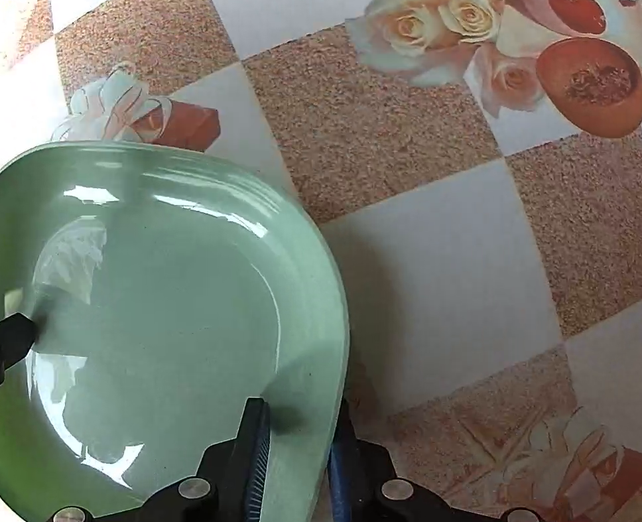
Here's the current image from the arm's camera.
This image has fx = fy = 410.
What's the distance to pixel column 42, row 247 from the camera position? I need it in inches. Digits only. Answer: 5.7
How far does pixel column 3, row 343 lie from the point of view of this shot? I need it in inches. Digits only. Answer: 4.8
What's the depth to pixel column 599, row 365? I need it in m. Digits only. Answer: 0.134
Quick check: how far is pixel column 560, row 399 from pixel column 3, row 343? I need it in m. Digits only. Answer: 0.220
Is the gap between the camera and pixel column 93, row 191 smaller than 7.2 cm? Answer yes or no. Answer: No
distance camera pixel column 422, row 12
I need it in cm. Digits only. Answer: 14.1
